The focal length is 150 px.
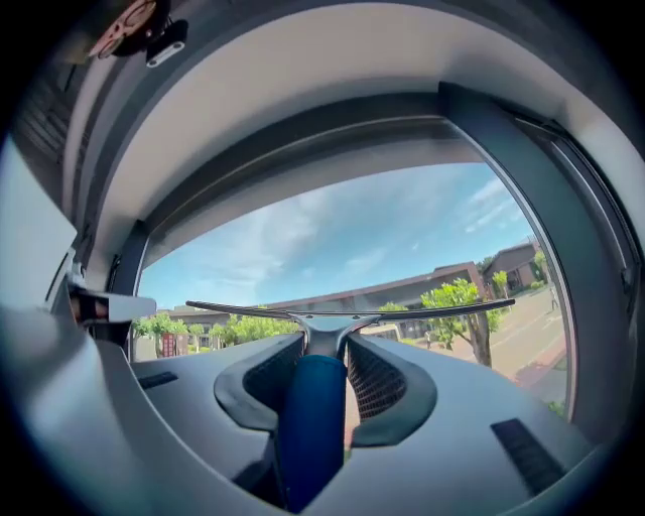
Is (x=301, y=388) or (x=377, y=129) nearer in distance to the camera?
(x=301, y=388)

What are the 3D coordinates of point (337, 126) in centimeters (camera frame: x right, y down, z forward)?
(2.9, -42.7, 38.7)

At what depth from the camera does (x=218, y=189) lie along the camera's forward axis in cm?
50.8

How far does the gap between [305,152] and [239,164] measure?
0.24m

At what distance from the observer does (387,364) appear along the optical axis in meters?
0.06

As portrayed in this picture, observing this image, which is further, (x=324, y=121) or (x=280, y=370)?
(x=324, y=121)

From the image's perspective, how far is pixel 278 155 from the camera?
0.45 m

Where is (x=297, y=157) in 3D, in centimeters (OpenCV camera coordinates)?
(-10.3, -35.5, 45.5)

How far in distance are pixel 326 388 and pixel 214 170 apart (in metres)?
0.71

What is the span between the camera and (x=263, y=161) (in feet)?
1.49

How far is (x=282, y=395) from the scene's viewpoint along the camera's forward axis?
73mm

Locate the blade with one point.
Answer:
(404, 314)

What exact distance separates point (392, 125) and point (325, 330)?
0.60 m

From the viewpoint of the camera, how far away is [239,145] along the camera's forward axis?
0.41 metres

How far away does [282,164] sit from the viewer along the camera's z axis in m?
0.47

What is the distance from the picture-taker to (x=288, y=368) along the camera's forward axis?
7.8cm

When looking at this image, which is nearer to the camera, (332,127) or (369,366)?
(369,366)

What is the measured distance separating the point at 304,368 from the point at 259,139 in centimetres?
61.6
